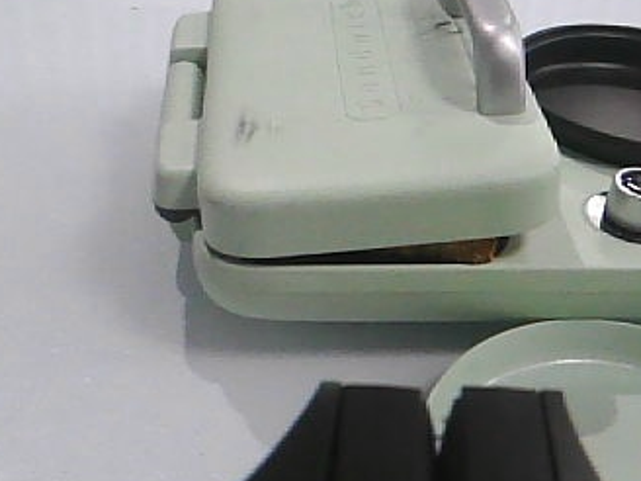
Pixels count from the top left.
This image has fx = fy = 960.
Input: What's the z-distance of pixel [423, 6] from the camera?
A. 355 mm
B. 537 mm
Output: B
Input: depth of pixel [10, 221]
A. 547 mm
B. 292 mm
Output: A
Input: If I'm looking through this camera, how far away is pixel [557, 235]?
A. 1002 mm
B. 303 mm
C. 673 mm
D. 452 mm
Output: D
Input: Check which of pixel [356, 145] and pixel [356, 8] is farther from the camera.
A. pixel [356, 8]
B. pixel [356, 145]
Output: A
